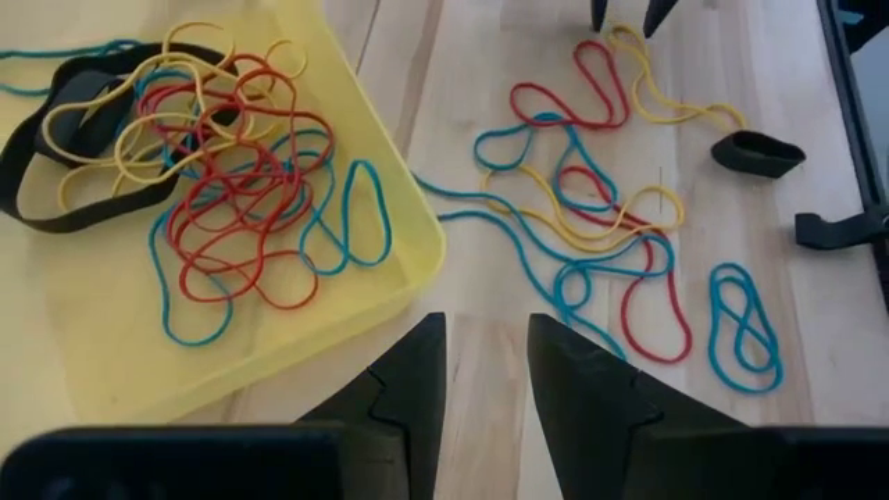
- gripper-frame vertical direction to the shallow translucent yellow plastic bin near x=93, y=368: down
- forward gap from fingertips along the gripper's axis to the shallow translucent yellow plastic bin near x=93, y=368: 0.080 meters
